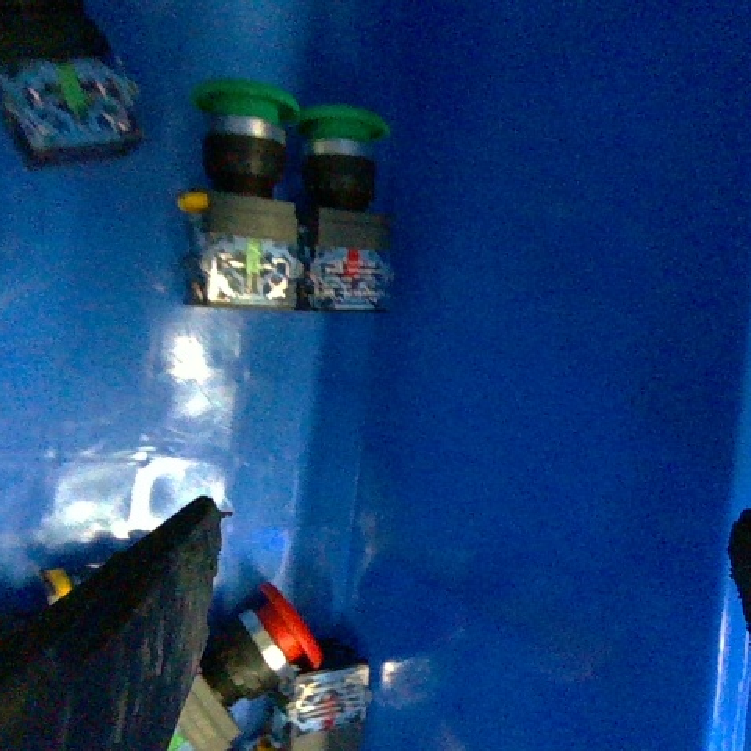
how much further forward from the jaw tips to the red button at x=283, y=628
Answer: About 2.9 in along the axis.
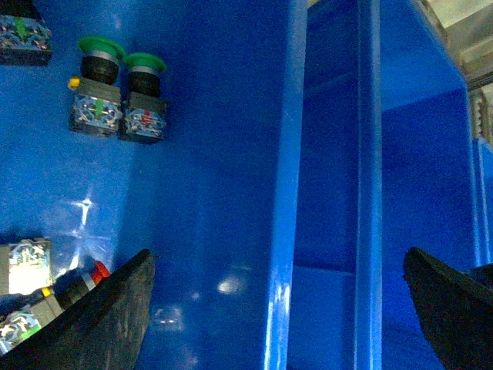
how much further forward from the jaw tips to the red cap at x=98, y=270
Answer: About 4.1 in along the axis.
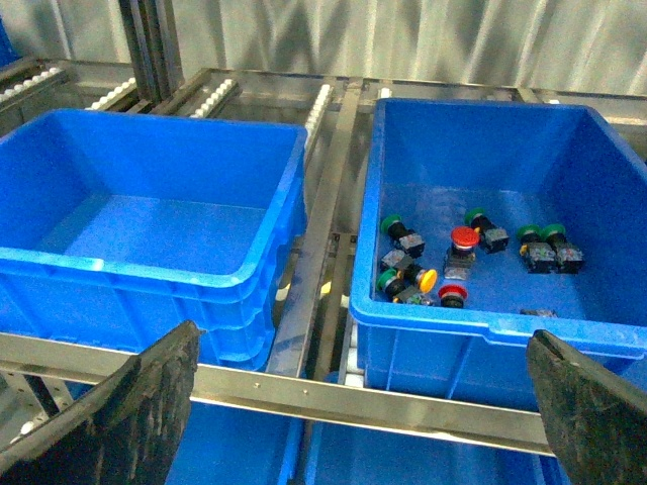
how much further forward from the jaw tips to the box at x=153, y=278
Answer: About 9.3 in along the axis.
